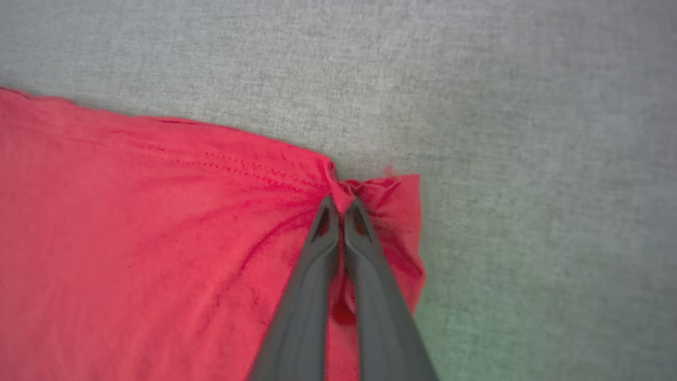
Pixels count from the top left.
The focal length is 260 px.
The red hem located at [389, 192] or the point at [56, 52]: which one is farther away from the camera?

The point at [56, 52], by depth.

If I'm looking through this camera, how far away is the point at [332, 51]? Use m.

0.114 m.

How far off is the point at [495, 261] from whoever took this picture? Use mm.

Roughly 98 mm.

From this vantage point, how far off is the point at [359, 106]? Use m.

Close to 0.110 m.

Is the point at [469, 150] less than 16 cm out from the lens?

yes

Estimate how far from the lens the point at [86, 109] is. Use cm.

I'd say 13.0 cm.

